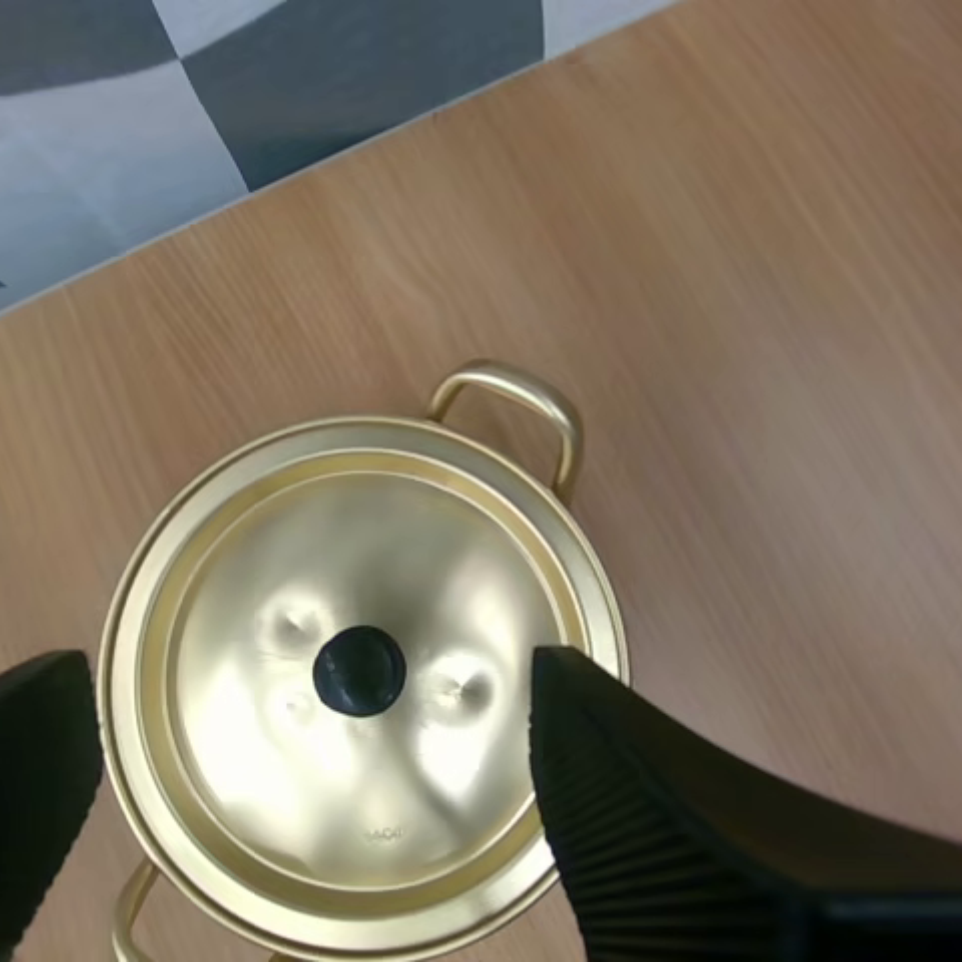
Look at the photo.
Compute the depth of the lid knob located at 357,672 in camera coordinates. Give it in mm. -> approx. 226 millimetres
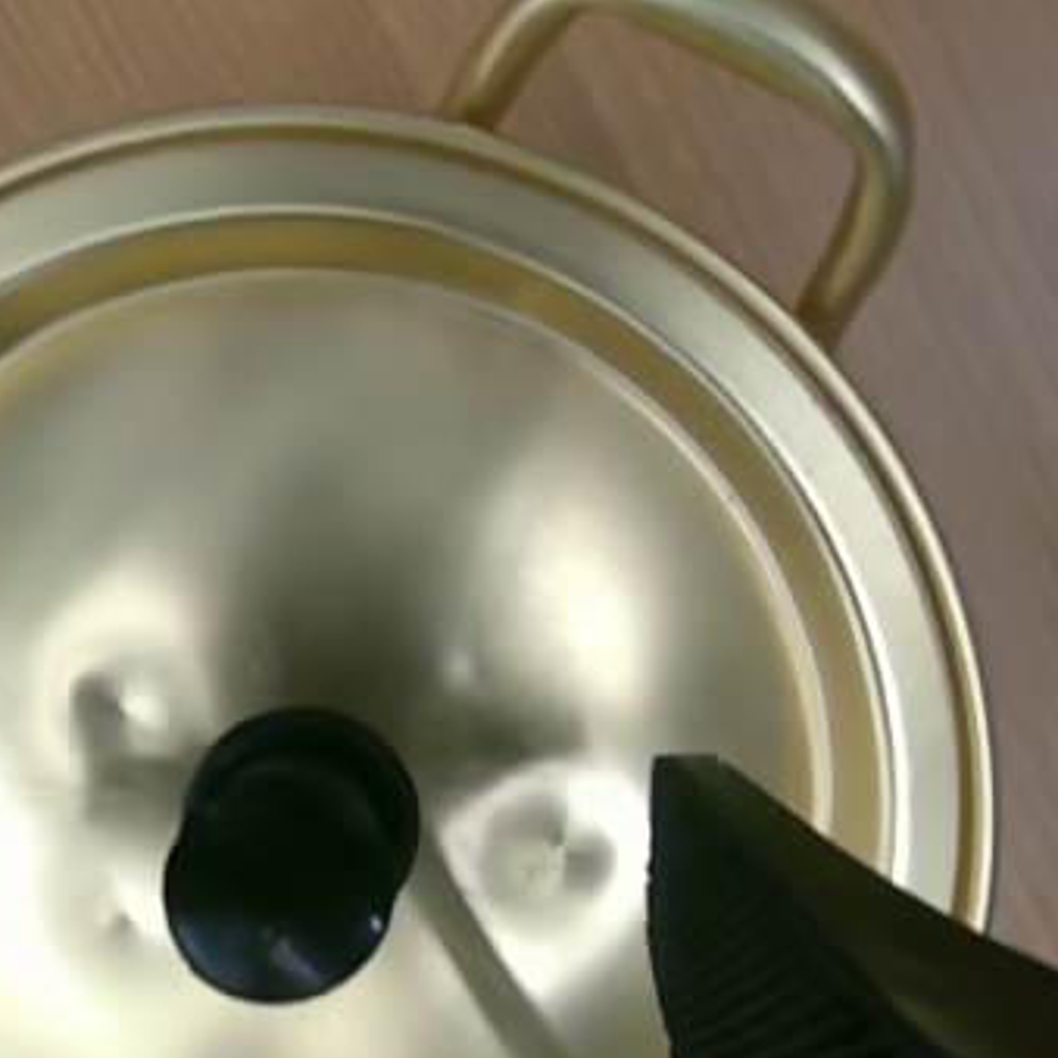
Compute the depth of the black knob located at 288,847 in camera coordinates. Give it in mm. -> approx. 124 millimetres
